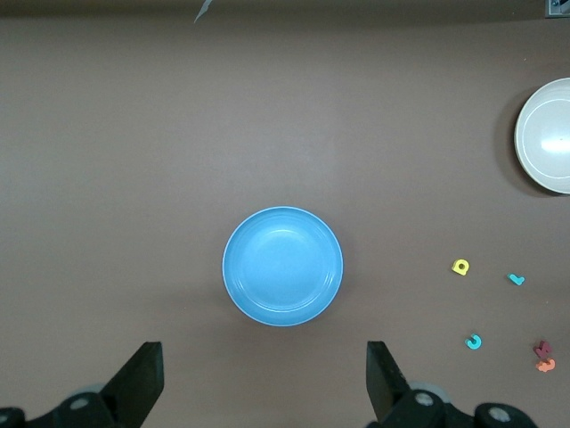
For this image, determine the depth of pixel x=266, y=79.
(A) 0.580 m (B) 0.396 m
(A) 0.580 m
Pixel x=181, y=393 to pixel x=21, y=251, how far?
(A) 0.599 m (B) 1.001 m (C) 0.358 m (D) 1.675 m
(C) 0.358 m
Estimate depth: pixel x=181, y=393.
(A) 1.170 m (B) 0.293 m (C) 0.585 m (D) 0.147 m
(C) 0.585 m
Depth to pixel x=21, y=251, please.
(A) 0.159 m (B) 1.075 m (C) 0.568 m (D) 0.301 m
(C) 0.568 m
